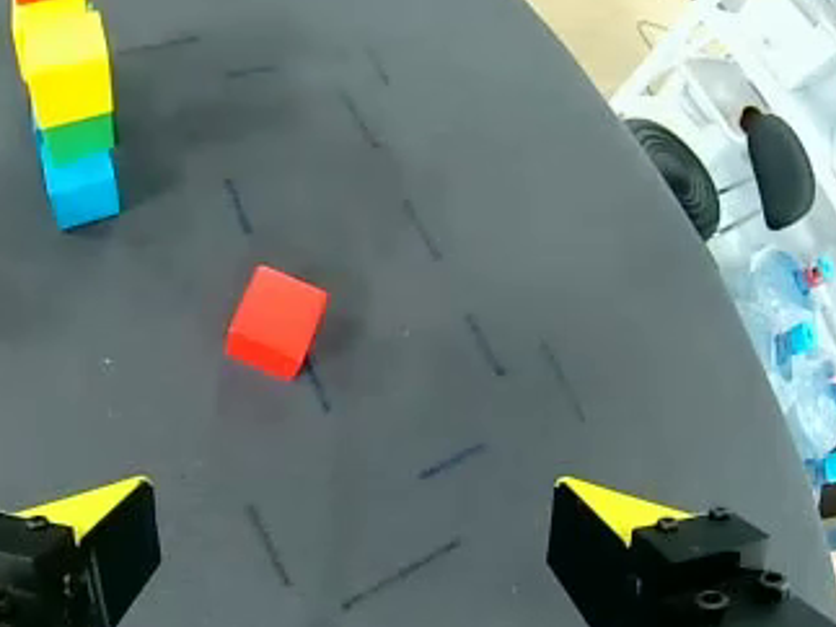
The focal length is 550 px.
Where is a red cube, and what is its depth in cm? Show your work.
Location: (273, 327)
Endpoints: (240, 308), (311, 338)
Apparent span = √((311 - 240)² + (338 - 308)²) = 77 px
Real span ≈ 2.9 cm
Depth = focal length · real span / apparent span = 550 · 2.9 / 77 = 20.7 cm
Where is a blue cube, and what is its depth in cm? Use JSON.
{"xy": [84, 195], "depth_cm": 20.8}
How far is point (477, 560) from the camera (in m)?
0.214
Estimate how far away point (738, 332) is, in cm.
32.1
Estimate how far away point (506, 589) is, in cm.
21.1
